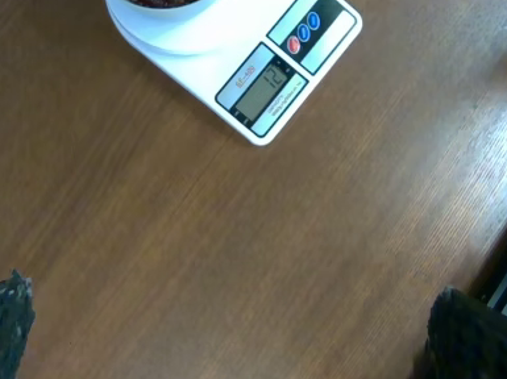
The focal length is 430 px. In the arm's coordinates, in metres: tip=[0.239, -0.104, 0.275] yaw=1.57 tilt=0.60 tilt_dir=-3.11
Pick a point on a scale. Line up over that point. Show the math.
Scale: pixel (250, 53)
Spot straight below the gripper: (244, 240)
Offset right in the picture ≈ 0.005 m
Offset up in the picture ≈ 0.163 m
Picture right, in the arm's axes = (cos(yaw), sin(yaw)) = (cos(1.57), sin(1.57)) = (0.001, 1.000)
Picture up, in the arm's axes = (-sin(yaw), cos(yaw)) = (-1.000, 0.001)
Move = offset right × picture right + offset up × picture up = 0.005 × (0.001, 1.000) + 0.163 × (-1.000, 0.001) = (-0.163, 0.005) m
Target = tip + move = (0.239, -0.104) + (-0.163, 0.005) = (0.076, -0.099) m
Distance to move = √((-0.163)² + 0.005²) = 0.163 m
Already lined up (within 0.02 m)? 0.163 ≥ 0.02, so no
